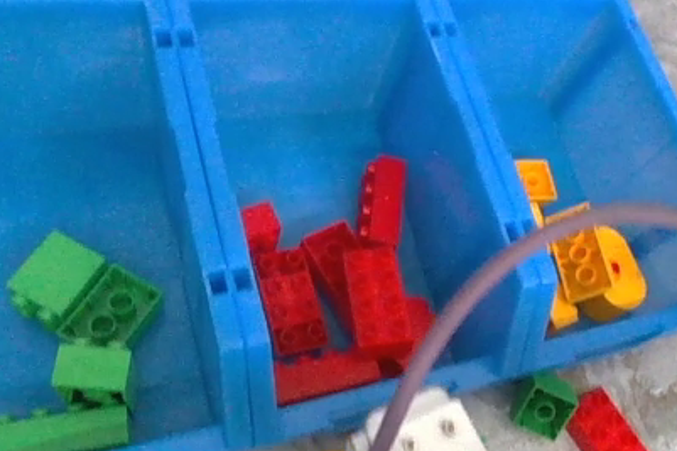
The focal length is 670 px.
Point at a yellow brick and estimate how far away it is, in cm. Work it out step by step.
Position in the image: (544, 190)
Endpoints: (530, 159), (544, 201)
Span in the image = sqrt((544 - 530)^2 + (201 - 159)^2) = 44 px
Physical span ≈ 3.3 cm
Depth = focal length * physical span / span in the image = 670 * 3.3 / 44 = 50.2 cm
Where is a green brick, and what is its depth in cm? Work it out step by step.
Position in the image: (56, 277)
Endpoints: (25, 313), (82, 246)
Span in the image = sqrt((82 - 25)^2 + (313 - 246)^2) = 88 px
Physical span ≈ 4.5 cm
Depth = focal length * physical span / span in the image = 670 * 4.5 / 88 = 34.3 cm
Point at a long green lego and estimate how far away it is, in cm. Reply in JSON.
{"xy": [44, 438], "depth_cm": 31.6}
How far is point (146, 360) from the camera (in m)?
0.37
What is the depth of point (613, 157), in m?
0.49
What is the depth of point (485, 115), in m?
0.38
